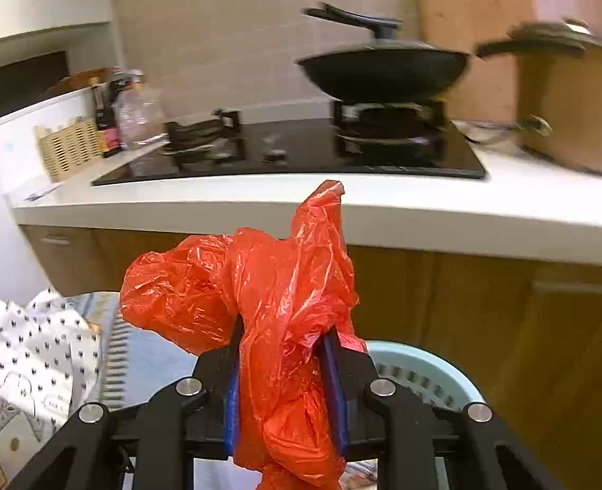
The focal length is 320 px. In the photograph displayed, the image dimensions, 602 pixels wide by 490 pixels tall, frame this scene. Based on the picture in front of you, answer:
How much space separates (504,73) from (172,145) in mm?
806

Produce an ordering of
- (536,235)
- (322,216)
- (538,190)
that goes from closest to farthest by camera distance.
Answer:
(322,216) → (536,235) → (538,190)

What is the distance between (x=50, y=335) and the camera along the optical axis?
0.144m

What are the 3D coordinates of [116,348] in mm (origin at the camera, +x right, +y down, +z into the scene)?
(-217, 123, 325)

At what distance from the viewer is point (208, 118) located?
96.9 cm

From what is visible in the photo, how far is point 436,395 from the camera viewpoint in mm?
341

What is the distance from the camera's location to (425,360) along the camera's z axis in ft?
1.132

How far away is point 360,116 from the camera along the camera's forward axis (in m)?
0.580

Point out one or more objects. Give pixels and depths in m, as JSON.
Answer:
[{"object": "blue basket", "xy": [424, 375], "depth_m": 0.351}, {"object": "plastic bag", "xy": [282, 322], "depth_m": 0.084}]

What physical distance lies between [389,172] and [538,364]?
377mm

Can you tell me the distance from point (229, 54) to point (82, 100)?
0.508 meters

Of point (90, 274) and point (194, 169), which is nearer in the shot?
point (194, 169)

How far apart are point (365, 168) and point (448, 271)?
16.5 centimetres

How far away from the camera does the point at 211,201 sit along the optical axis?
1.284 feet

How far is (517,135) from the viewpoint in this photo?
1.556 ft

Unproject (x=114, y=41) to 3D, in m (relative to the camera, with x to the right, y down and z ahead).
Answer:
(-0.671, -0.751, 0.867)

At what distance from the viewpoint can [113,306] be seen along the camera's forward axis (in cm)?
39.5

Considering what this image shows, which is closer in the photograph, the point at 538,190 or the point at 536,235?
the point at 536,235
